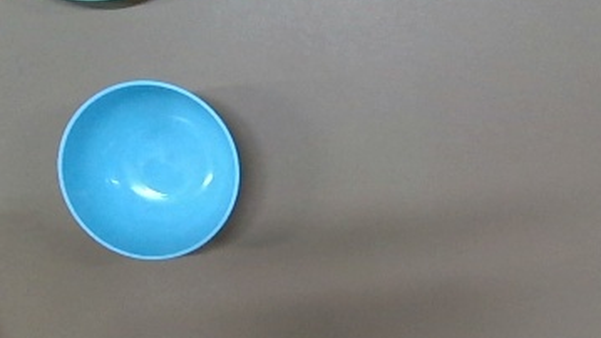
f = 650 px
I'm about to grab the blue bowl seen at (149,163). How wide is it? 13.2 centimeters
